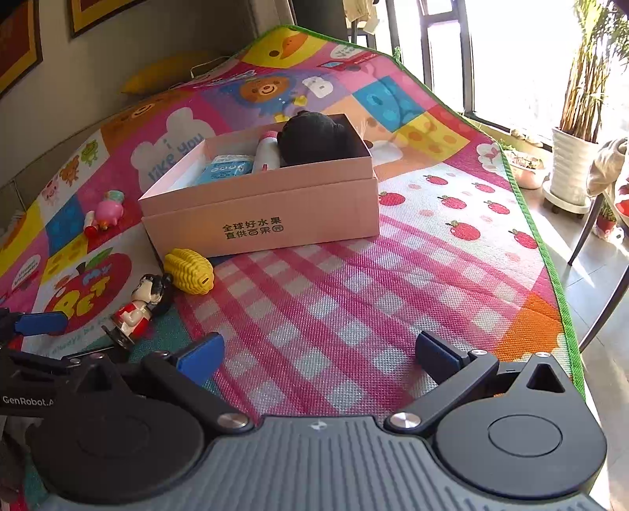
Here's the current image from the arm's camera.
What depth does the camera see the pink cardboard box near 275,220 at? Estimated at 0.225 meters.
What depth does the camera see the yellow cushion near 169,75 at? Estimated at 0.792 meters.
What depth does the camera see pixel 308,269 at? Estimated at 0.216 meters.
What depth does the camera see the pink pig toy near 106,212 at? Estimated at 0.346 meters.
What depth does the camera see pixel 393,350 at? Estimated at 0.153 meters.
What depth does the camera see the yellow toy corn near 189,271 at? Estimated at 0.201 meters.
